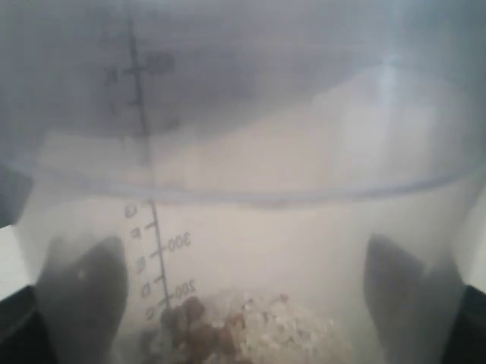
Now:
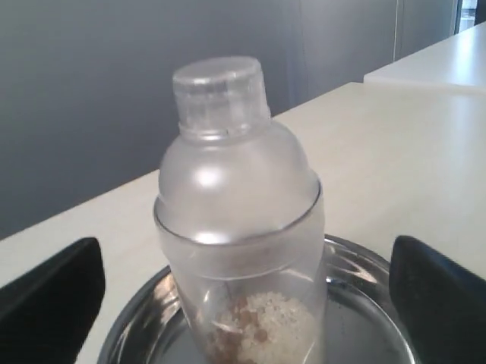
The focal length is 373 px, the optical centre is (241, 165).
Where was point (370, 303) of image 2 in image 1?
out of view
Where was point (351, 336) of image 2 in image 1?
out of view
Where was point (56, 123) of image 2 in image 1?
out of view
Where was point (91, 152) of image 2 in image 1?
out of view
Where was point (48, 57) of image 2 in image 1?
out of view
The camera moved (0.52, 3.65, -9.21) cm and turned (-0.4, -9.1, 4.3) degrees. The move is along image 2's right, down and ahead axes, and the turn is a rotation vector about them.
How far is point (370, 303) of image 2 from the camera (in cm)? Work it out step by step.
Same point in image 1: out of view, so can't triangulate
Depth by eye ≈ 30.7 cm
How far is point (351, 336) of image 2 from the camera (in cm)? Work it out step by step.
Same point in image 1: out of view, so can't triangulate
Depth by eye ≈ 29.1 cm
